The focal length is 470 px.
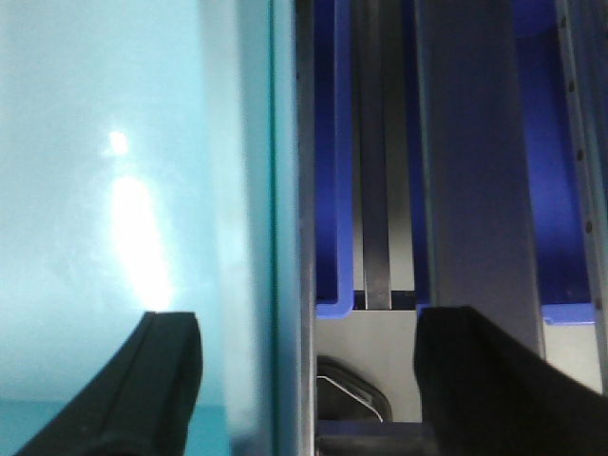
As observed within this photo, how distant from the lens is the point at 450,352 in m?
0.09

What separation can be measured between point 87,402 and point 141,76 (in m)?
0.16

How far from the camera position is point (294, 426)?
4.03 inches

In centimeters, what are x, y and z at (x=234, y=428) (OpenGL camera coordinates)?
(-1.3, -4.1, -8.9)

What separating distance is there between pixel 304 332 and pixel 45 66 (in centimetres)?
16.5

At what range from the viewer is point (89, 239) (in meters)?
0.20

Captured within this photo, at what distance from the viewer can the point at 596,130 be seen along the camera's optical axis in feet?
0.77

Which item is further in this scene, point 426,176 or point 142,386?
point 426,176

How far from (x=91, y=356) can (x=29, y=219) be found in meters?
0.07

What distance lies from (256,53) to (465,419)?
7.7 cm

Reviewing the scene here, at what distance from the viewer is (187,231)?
203 millimetres

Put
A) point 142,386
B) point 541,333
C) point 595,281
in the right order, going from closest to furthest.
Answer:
1. point 142,386
2. point 541,333
3. point 595,281

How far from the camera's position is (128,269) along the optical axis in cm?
20.5

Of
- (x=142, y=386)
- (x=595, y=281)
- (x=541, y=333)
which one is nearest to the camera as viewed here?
(x=142, y=386)

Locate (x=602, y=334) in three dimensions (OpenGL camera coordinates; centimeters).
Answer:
(14.2, -5.8, -22.5)

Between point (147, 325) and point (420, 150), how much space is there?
14.2cm

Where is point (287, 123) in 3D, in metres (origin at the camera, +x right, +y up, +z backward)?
(-0.004, 0.020, -0.105)

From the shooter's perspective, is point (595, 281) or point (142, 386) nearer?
point (142, 386)

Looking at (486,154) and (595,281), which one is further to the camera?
(595,281)

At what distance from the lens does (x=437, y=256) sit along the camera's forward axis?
192 mm

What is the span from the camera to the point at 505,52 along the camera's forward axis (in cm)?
20.0

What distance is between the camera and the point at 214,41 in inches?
3.42

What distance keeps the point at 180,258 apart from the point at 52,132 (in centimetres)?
7.8
